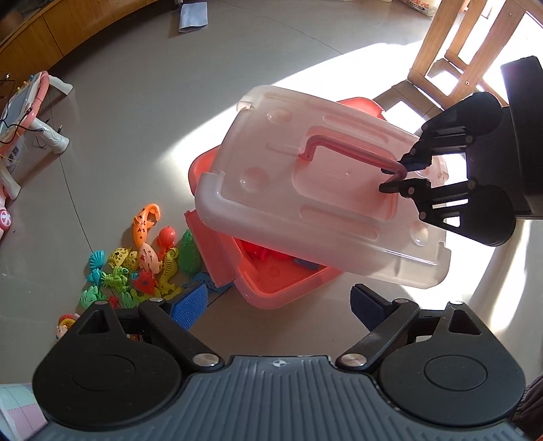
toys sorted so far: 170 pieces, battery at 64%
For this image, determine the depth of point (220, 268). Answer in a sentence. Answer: From the viewpoint of this photo, point (220, 268) is 256 mm away.
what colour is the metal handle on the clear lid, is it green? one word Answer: Pink.
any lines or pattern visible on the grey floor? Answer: Yes, thin straight seams run across it, like the joints between large tiles.
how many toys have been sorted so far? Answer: 170 pieces have been sorted so far.
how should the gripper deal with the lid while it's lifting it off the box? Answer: Keep a firm hold on the handle and lift it slowly and level so the wide lid doesn't swing into the toys.
